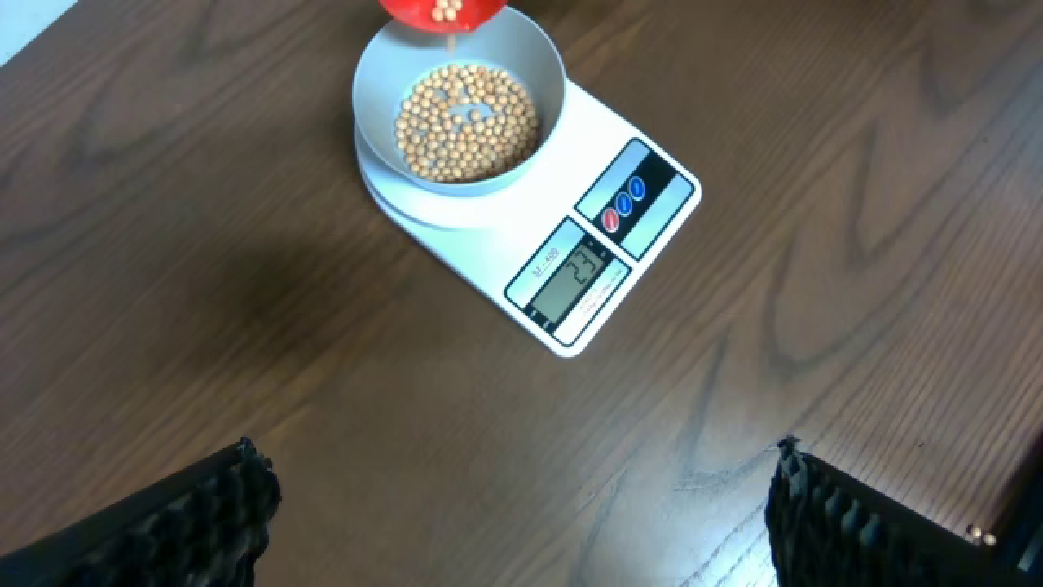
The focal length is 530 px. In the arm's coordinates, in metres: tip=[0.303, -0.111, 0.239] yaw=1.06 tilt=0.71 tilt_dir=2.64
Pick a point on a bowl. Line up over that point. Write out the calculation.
Bowl: at (509, 46)
Spot straight below the gripper: (526, 444)
Error right in the picture ≈ -0.013 m
Error up in the picture ≈ 0.239 m
Picture right, in the arm's axes = (cos(yaw), sin(yaw)) = (cos(1.06), sin(1.06)) = (0.489, 0.872)
Picture up, in the arm's axes = (-sin(yaw), cos(yaw)) = (-0.872, 0.489)
Move = error right × picture right + error up × picture up = -0.013 × (0.489, 0.872) + 0.239 × (-0.872, 0.489) = (-0.215, 0.106) m
Target = tip + move = (0.303, -0.111) + (-0.215, 0.106) = (0.088, -0.005) m
Distance to move = √((-0.215)² + 0.106²) = 0.240 m
Lined up before moving (within 0.02 m)? 0.240 ≥ 0.02, so no
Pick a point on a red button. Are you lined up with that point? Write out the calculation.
Red button: at (610, 217)
Spot straight below the gripper: (526, 444)
Error right in the picture ≈ 0.053 m
Error up in the picture ≈ 0.144 m
Picture right, in the arm's axes = (cos(yaw), sin(yaw)) = (cos(1.06), sin(1.06)) = (0.489, 0.872)
Picture up, in the arm's axes = (-sin(yaw), cos(yaw)) = (-0.872, 0.489)
Move = error right × picture right + error up × picture up = 0.053 × (0.489, 0.872) + 0.144 × (-0.872, 0.489) = (-0.100, 0.117) m
Target = tip + move = (0.303, -0.111) + (-0.100, 0.117) = (0.203, 0.006) m
Distance to move = √((-0.100)² + 0.117²) = 0.154 m
Lined up (within 0.02 m)? 0.154 ≥ 0.02, so no
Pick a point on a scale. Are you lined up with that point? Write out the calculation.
Scale: at (556, 242)
Spot straight below the gripper: (526, 444)
Error right in the picture ≈ 0.018 m
Error up in the picture ≈ 0.126 m
Picture right, in the arm's axes = (cos(yaw), sin(yaw)) = (cos(1.06), sin(1.06)) = (0.489, 0.872)
Picture up, in the arm's axes = (-sin(yaw), cos(yaw)) = (-0.872, 0.489)
Move = error right × picture right + error up × picture up = 0.018 × (0.489, 0.872) + 0.126 × (-0.872, 0.489) = (-0.101, 0.077) m
Target = tip + move = (0.303, -0.111) + (-0.101, 0.077) = (0.202, -0.034) m
Distance to move = √((-0.101)² + 0.077²) = 0.127 m
Lined up (within 0.02 m)? 0.127 ≥ 0.02, so no
